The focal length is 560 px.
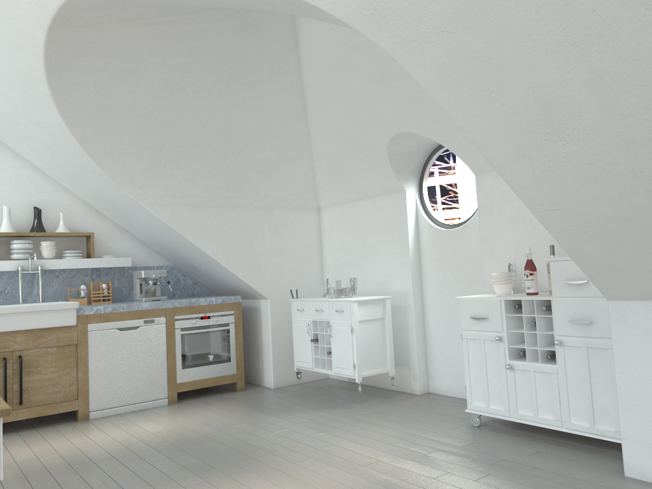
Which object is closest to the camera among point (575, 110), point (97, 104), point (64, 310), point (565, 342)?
point (575, 110)

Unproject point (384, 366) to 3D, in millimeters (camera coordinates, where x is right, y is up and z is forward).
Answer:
(521, -1242, 5046)

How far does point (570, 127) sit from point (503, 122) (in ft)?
0.84

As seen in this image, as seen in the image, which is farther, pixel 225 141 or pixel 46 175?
pixel 46 175

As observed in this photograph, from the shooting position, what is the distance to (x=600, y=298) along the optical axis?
10.7 feet

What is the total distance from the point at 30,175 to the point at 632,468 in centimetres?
559

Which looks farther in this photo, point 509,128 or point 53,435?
point 53,435

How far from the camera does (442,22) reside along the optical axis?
2.01m

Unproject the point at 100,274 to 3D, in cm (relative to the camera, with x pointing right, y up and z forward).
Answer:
(-237, -49, 593)

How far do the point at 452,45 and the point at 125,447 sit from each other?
3455mm

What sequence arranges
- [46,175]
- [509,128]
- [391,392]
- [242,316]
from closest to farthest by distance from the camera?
1. [509,128]
2. [391,392]
3. [46,175]
4. [242,316]

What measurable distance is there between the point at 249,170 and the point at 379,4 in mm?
3563

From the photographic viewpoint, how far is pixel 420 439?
3.76 metres

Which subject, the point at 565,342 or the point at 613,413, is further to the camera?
the point at 565,342

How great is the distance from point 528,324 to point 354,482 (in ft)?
5.02

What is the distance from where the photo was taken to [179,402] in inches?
211

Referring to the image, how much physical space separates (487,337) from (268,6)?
8.40 ft

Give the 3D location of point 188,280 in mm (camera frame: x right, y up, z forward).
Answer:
(-1586, -609, 6492)

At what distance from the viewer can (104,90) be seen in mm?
4171

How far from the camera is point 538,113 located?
2153 mm

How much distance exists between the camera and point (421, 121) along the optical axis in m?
4.46

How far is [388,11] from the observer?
2.07 meters

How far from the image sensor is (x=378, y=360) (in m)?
5.01
